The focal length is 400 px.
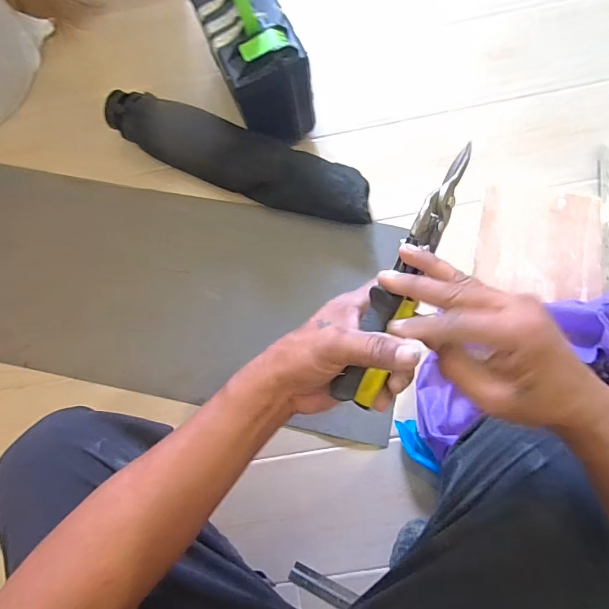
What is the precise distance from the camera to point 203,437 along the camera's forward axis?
0.31 meters

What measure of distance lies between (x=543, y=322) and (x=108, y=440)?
1.320 ft

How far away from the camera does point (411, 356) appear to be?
27.8 centimetres

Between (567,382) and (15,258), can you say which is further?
(15,258)

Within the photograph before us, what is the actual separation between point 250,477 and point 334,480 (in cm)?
14.7

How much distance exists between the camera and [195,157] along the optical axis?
0.76 metres

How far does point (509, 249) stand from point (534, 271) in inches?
2.31

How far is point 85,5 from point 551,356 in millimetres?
1160

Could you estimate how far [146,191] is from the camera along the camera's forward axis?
778mm

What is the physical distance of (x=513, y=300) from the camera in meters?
0.27

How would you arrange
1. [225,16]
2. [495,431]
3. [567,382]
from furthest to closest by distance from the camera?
1. [225,16]
2. [495,431]
3. [567,382]

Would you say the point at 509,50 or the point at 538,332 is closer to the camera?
the point at 538,332

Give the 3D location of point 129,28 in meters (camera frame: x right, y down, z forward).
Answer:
(-0.392, -0.616, 0.896)

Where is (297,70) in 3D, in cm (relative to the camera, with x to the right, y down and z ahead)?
(-1.1, -37.3, 63.8)

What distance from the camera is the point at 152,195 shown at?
0.78 m

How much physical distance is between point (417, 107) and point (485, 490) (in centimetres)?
80.1

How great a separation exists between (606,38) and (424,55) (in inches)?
13.74

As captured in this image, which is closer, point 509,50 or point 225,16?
point 225,16

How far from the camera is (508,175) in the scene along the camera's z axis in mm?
765

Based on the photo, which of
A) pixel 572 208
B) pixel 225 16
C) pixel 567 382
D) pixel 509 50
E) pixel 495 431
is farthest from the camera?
pixel 509 50

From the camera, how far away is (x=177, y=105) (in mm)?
733

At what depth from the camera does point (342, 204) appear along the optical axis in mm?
700

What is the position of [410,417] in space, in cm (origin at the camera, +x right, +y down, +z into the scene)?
(18.6, 19.7, 70.3)
